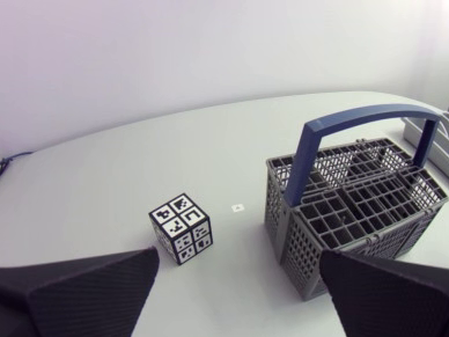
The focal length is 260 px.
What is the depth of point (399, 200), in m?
0.28
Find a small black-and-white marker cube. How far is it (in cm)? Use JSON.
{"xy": [178, 219], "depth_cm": 33.0}
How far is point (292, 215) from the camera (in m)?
0.27
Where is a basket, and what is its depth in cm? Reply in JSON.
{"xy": [357, 198], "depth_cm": 27.8}
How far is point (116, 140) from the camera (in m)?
0.58
